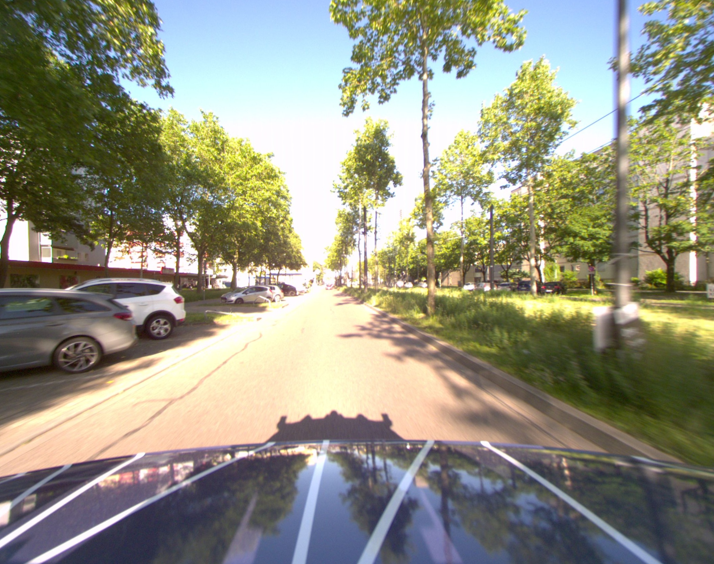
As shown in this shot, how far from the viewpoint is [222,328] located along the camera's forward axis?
11.2 meters

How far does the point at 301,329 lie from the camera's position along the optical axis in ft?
36.7

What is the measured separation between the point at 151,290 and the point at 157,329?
1.11 metres

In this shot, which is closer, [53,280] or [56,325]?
[56,325]

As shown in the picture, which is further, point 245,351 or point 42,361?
point 245,351

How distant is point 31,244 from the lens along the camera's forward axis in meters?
30.4

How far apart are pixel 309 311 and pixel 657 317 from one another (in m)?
14.9

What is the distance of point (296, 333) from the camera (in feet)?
33.3

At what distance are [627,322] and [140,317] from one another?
31.5 feet

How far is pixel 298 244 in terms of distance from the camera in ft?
221

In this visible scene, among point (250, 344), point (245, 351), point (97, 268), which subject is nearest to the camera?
point (245, 351)

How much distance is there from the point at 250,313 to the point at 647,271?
142 feet

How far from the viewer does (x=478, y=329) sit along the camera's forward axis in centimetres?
854

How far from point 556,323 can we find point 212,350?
8.49 meters

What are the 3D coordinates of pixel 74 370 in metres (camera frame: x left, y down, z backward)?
(4.90, 1.53, -4.83)

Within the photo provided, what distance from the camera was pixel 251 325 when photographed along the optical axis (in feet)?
40.0

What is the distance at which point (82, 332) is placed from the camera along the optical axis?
4961 millimetres

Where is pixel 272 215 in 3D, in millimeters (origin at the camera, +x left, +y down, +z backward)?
(7976, -6131, -27835)

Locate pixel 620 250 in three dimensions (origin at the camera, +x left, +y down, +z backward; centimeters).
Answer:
(-281, -33, -367)

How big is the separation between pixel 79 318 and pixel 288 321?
863cm

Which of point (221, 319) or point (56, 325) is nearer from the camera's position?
point (56, 325)

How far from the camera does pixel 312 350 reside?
7628 mm

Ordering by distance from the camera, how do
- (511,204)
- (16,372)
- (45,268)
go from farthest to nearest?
(511,204), (45,268), (16,372)
